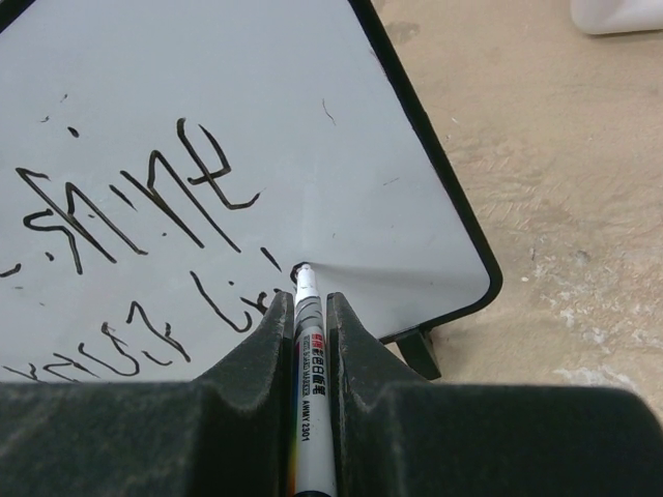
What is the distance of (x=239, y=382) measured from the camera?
78 mm

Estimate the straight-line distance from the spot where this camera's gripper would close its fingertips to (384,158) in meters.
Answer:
0.07

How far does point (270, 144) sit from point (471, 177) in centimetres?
15.5

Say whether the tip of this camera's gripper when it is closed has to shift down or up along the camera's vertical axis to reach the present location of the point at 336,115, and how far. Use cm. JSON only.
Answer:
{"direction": "up", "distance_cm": 7.5}

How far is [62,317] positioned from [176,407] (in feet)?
0.77

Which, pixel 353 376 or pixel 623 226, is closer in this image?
pixel 353 376

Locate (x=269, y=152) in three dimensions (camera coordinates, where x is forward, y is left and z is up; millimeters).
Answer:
(168, 23, 36)

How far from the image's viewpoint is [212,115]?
0.521ft

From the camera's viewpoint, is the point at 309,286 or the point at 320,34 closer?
the point at 320,34

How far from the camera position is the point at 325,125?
0.531 ft

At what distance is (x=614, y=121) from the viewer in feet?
0.82

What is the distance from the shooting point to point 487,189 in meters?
0.27

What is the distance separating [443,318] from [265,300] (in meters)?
0.09

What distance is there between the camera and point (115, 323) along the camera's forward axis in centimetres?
22.9

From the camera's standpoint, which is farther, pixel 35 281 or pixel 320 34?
pixel 35 281

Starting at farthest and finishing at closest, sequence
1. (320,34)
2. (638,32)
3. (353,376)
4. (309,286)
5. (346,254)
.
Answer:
(638,32) > (346,254) > (309,286) > (320,34) > (353,376)

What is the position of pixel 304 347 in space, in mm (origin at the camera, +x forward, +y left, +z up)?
(112, 7, -25)

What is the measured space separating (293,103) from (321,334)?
0.08m

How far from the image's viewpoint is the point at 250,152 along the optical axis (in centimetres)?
16.8

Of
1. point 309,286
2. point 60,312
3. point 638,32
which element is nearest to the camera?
point 309,286

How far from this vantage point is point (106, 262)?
0.663 feet

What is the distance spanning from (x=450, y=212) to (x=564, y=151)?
11.6 centimetres

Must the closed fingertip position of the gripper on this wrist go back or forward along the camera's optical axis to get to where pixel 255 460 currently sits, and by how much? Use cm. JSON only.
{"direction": "back", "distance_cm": 10.4}

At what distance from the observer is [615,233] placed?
22.7 centimetres

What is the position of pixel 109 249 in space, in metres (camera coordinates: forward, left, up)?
(0.197, 0.100, 0.000)

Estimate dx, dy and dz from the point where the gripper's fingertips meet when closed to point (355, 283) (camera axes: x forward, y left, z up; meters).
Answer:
(0.062, -0.018, 0.012)

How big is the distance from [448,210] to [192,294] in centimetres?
12.5
